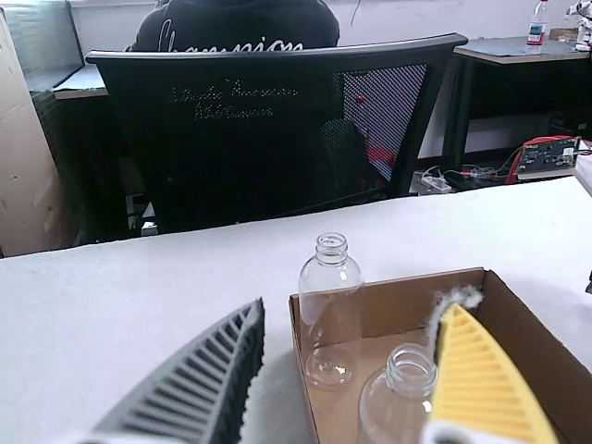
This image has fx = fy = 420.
1. 40 inches — is the spot at x=276, y=76 closer than that to the camera?
Yes.
2. How far off is the spot at x=334, y=377 from the spot at x=276, y=76?
Around 16.8 inches.
3. camera to the spot at x=93, y=41 distance pls
Around 66.2 inches.
4. please estimate depth for the spot at x=223, y=104
Around 24.2 inches.
5. What distance separates the spot at x=334, y=377 from the camera?
Around 13.2 inches.
6. Can you tell me whether the spot at x=338, y=377 or the spot at x=284, y=98 is closer to the camera?
The spot at x=338, y=377.
